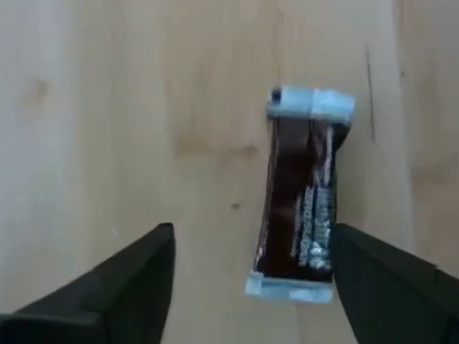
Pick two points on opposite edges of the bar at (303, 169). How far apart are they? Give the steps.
Actual size ≈ 7.2 cm
Endpoints: (288, 297), (313, 89)
Size in pixels = √((313 - 288)² + (297 - 89)²) = 209 px
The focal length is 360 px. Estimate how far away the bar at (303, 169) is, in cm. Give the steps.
Distance from the camera = focal length · actual size / size in pixels = 360 · 7.2 / 209 = 12.4 cm
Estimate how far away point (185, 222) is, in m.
0.15
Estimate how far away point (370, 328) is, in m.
0.08
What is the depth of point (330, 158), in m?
0.12
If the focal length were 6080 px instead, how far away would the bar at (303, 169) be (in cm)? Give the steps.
Distance from the camera = focal length · actual size / size in pixels = 6080 · 7.2 / 209 = 209.5 cm
